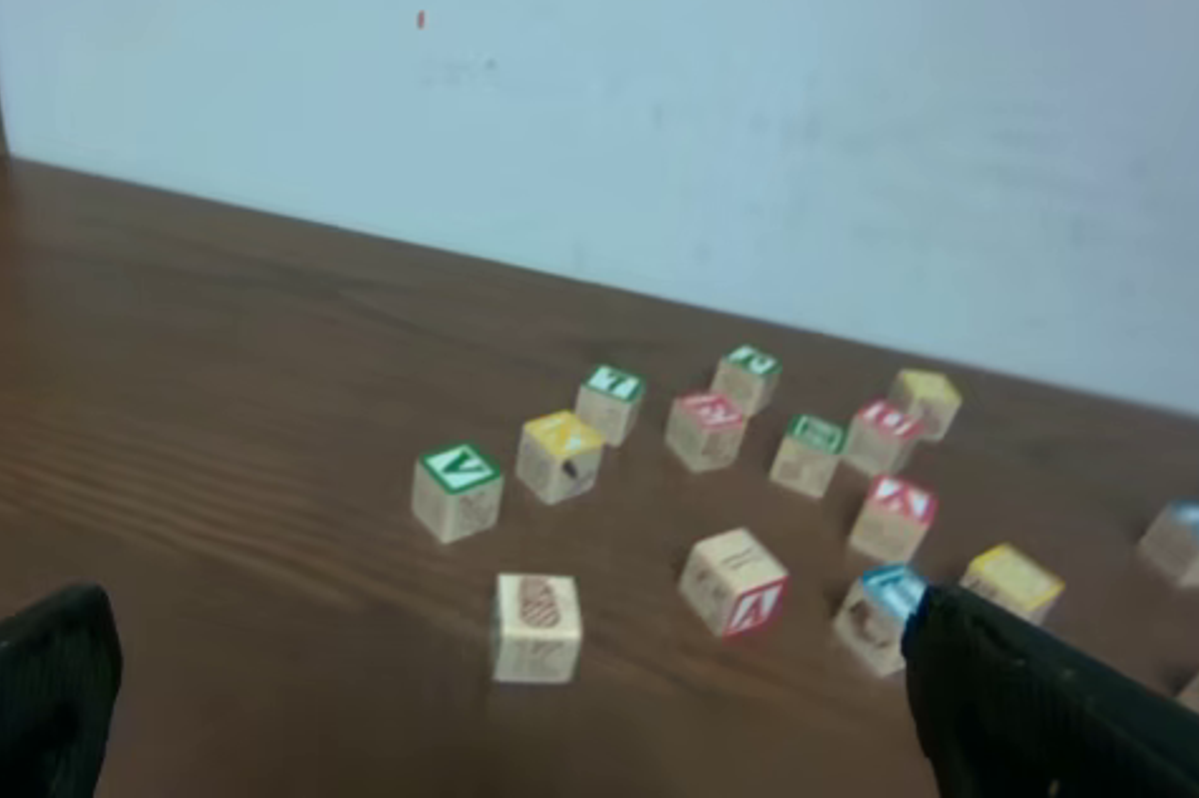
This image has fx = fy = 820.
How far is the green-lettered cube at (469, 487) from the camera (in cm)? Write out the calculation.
Physical span ~ 4.5 cm
Opposite edges: (413, 506), (502, 476)
Span in the image = sqrt((502 - 413)**2 + (506 - 476)**2) = 94 px
Distance from the camera = focal length * physical span / span in the image = 820 * 4.5 / 94 = 39.3 cm
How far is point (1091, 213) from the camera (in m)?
0.545
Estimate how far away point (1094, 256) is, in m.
0.557
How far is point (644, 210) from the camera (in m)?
0.609
